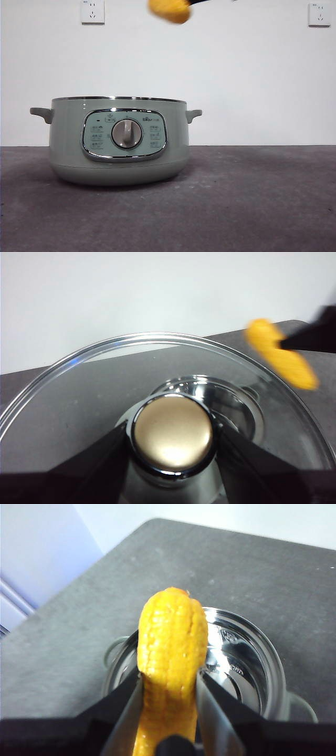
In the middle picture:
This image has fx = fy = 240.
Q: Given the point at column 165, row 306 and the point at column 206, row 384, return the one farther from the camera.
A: The point at column 165, row 306
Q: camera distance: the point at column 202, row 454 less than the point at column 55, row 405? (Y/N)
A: Y
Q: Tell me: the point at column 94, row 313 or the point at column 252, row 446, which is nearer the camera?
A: The point at column 252, row 446
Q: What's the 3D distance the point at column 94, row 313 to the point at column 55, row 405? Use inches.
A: 11.7 inches
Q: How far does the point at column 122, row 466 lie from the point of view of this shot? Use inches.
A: 4.3 inches
